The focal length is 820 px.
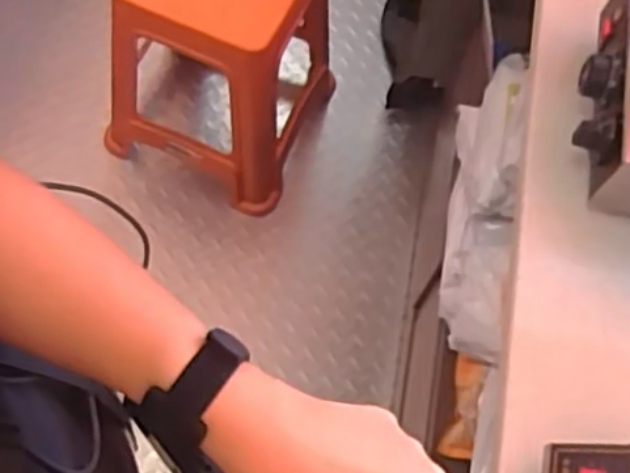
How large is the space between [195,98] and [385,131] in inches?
15.86

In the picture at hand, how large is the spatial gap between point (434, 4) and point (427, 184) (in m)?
0.410

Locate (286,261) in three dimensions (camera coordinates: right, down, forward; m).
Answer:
(-0.057, 0.046, 1.576)

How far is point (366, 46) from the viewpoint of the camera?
5.852 feet

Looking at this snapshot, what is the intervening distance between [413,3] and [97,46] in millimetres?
687

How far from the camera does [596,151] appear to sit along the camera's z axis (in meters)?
0.739

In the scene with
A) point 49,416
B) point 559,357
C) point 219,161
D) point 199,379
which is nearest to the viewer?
point 199,379

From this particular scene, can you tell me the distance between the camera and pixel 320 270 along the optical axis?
156.1 cm

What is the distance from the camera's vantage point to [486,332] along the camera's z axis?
103.9 cm

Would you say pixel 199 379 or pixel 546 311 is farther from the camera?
pixel 546 311

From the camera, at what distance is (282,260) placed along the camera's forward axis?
5.174 feet

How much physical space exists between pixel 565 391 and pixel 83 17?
139.5 centimetres

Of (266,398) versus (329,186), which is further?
(329,186)

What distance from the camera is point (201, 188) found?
1.608 m

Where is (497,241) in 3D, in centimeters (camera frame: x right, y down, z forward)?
(23.1, 0.6, 107.4)

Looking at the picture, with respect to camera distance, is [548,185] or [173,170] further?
[173,170]

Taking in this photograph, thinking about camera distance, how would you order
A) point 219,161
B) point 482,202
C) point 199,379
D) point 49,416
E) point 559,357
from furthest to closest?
point 219,161 → point 482,202 → point 559,357 → point 49,416 → point 199,379

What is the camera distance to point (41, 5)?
5.791 feet

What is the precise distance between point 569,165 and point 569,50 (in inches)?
4.77

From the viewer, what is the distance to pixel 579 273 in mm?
766

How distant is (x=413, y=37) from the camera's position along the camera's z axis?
5.652ft

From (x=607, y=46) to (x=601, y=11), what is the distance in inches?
1.81

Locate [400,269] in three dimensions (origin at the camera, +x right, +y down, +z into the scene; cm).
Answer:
(15.9, 6.1, 157.9)
